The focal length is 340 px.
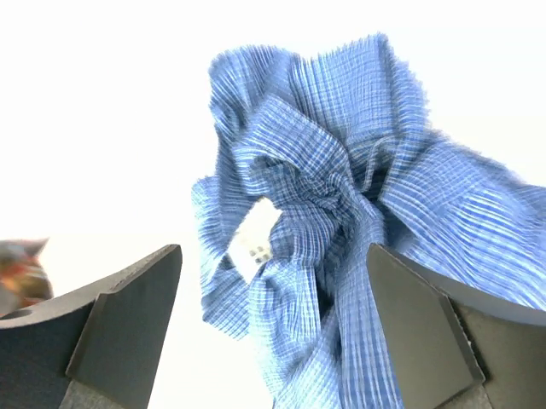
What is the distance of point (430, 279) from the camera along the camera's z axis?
10.0 cm

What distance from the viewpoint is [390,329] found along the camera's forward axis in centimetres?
12.3

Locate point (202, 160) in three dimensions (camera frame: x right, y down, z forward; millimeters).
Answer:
(-106, -69, 481)

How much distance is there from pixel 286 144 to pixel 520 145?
235mm

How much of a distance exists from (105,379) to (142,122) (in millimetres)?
476

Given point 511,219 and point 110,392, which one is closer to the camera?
point 110,392

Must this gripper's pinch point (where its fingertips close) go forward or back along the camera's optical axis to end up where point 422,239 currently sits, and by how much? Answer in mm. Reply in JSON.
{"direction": "forward", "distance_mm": 105}

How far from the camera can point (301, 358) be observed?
275 millimetres

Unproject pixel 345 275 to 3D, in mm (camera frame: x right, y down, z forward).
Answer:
(57, 56, 279)

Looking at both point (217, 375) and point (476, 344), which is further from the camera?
point (217, 375)

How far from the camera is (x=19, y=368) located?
58 mm

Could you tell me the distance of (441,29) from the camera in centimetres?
35.3

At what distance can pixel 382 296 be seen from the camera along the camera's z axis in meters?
0.131

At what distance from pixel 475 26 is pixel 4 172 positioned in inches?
22.87

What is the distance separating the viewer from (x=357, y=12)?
1.233 feet

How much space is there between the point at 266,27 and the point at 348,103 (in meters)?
0.147

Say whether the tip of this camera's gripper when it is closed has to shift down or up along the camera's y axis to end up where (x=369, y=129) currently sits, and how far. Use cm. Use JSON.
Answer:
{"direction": "up", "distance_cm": 9.0}

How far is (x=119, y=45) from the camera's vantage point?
366 millimetres

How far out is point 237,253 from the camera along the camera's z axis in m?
0.447

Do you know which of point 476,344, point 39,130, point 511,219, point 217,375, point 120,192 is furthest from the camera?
point 120,192

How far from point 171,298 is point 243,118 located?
25.3cm

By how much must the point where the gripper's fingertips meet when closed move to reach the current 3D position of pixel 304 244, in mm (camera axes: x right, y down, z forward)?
(26, 12, 148)

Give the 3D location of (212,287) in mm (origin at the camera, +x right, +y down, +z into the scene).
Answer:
(-79, 99, 415)

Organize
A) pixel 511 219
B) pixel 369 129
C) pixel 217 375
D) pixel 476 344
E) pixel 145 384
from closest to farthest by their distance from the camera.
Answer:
pixel 476 344 → pixel 145 384 → pixel 511 219 → pixel 369 129 → pixel 217 375

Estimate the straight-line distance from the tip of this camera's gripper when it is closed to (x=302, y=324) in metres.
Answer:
0.145

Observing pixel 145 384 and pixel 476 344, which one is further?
pixel 145 384

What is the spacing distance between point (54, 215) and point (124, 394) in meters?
0.580
